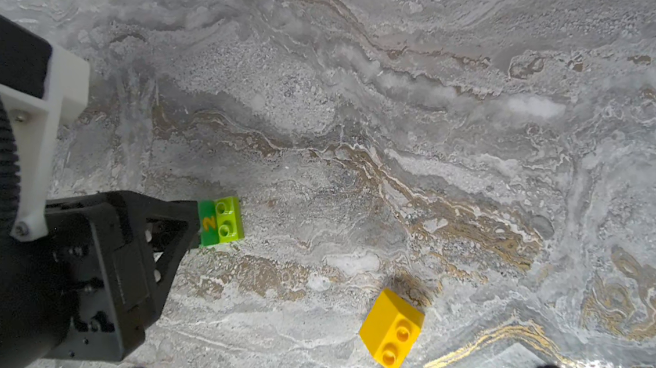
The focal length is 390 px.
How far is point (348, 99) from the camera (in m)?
0.29
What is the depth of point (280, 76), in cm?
30.6
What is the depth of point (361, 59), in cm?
28.8
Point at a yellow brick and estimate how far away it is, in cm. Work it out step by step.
Location: (390, 328)
Edges: (366, 317), (413, 344)
Size in the image = sqrt((413 - 366)^2 + (344 - 317)^2) = 54 px
True size ≈ 3.6 cm
Depth = focal length * true size / size in the image = 390 * 3.6 / 54 = 26.0 cm
